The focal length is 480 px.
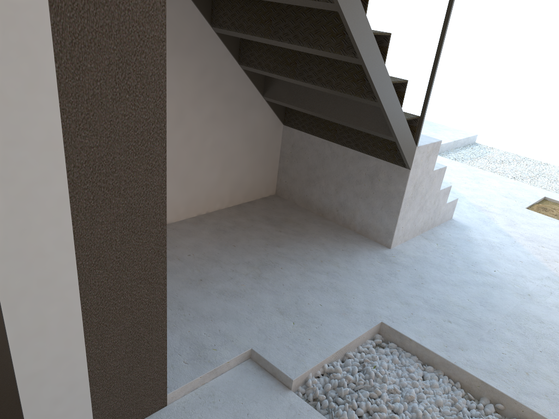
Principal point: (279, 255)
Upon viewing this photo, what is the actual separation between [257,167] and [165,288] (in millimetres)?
2189

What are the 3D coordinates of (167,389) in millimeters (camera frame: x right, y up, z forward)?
(-463, -557, 2000)

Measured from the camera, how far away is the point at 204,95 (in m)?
3.11

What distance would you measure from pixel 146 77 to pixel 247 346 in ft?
4.44

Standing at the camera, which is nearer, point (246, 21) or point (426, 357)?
point (426, 357)

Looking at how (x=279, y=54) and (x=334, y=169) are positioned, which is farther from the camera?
(x=334, y=169)

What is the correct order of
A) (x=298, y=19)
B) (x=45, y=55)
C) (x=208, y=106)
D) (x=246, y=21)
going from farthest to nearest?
(x=208, y=106), (x=246, y=21), (x=298, y=19), (x=45, y=55)

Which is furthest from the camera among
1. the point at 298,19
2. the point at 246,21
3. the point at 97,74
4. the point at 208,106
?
the point at 208,106

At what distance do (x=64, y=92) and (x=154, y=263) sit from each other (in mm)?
626

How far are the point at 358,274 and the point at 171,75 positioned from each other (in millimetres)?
1653

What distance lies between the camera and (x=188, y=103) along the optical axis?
3043 millimetres

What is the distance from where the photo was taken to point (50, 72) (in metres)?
1.15

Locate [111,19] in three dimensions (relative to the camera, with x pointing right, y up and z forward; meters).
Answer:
(-0.42, 0.59, 1.20)

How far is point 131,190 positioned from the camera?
4.74 feet

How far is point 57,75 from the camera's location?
3.81 feet

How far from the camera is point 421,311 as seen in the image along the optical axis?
107 inches

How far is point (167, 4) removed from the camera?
2.68m

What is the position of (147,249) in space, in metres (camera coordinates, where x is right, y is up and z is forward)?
(-0.43, 0.02, 1.58)

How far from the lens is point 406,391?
222 cm

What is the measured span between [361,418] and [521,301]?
146 cm

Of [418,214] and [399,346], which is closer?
[399,346]

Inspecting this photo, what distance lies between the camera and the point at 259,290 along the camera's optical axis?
2724mm

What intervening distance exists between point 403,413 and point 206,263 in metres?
1.43
